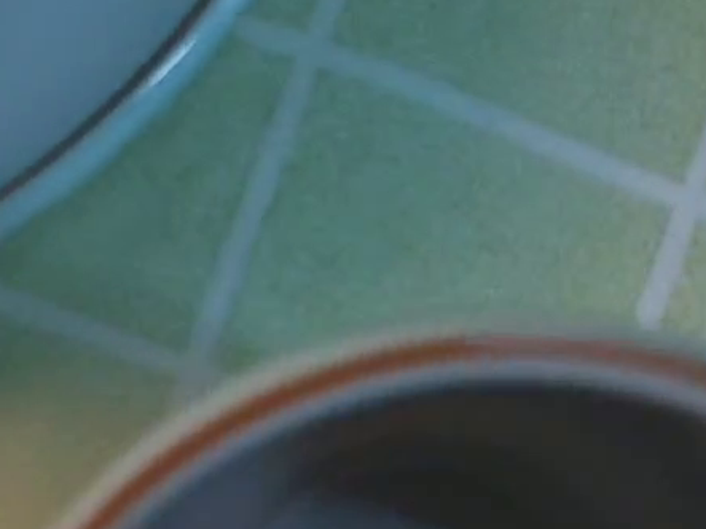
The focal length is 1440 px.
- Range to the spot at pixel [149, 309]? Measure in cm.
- 16.0 centimetres
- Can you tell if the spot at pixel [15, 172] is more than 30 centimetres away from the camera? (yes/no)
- No
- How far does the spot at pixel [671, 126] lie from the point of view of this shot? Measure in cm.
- 16.5 centimetres
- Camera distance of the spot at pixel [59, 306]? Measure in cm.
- 15.9 centimetres
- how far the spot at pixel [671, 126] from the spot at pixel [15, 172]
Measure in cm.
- 7.4 centimetres
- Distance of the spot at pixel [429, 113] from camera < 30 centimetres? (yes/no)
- Yes
